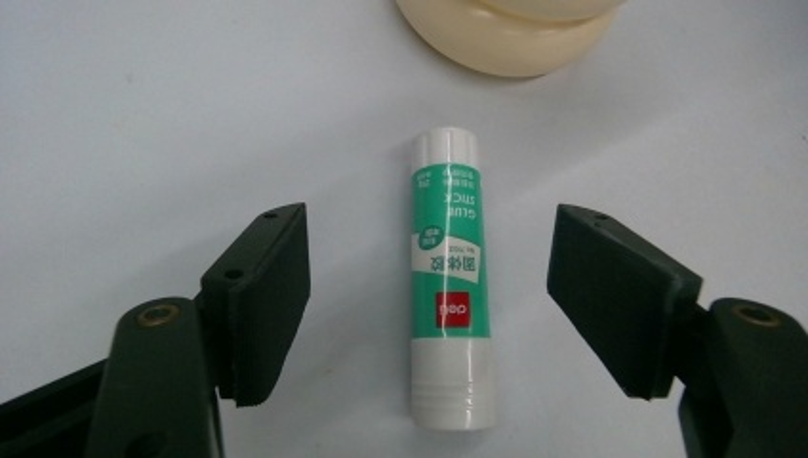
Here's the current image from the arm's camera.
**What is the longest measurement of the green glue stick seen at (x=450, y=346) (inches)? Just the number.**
3.8

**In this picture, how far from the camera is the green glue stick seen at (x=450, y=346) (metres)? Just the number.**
0.127

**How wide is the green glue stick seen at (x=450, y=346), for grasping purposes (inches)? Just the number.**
0.9

